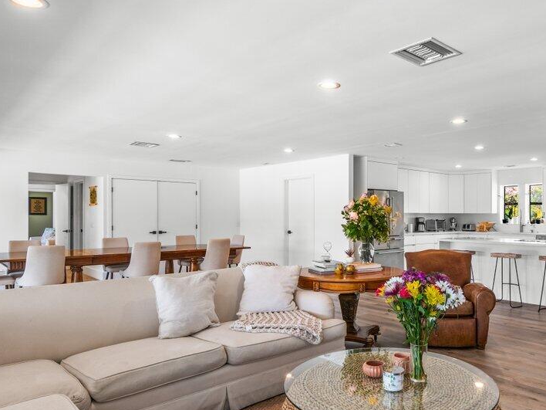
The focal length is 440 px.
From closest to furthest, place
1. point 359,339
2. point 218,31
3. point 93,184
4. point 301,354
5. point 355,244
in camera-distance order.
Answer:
point 218,31
point 301,354
point 359,339
point 355,244
point 93,184

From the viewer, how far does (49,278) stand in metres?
5.18

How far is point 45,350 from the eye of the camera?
9.58ft

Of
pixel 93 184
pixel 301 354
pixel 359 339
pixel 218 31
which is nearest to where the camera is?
pixel 218 31

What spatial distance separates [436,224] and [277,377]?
757 centimetres

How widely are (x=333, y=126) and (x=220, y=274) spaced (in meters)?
2.31

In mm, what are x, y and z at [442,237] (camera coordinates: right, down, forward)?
(3763, 718, 9235)

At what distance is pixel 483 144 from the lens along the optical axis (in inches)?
237

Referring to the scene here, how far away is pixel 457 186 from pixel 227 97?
24.3ft

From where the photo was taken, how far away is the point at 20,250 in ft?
21.5

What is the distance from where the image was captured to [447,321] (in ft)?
12.6

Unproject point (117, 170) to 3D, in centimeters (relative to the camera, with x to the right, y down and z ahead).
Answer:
(-278, -64, 888)

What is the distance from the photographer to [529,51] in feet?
8.37

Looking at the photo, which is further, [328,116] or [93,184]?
[93,184]

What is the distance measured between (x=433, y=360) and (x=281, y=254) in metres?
6.59

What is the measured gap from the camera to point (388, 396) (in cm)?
202

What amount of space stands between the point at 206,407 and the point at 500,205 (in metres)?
8.45

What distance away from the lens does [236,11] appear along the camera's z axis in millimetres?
2356

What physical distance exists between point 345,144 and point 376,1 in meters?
4.32

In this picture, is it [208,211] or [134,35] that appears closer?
[134,35]

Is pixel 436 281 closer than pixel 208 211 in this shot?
Yes

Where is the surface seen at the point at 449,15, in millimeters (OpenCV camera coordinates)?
(926, -990, 2179)

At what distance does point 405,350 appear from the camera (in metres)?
2.63
